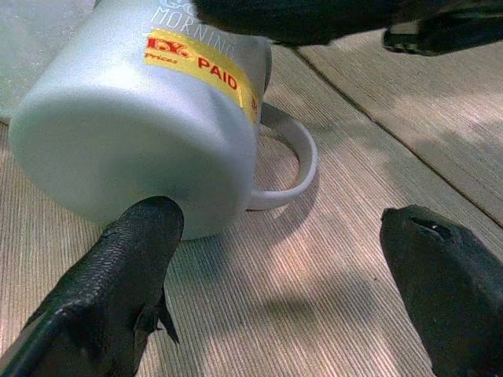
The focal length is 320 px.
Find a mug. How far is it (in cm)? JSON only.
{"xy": [147, 109], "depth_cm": 8.1}
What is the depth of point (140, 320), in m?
0.07
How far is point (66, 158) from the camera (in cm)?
9.4
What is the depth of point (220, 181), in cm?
9.6
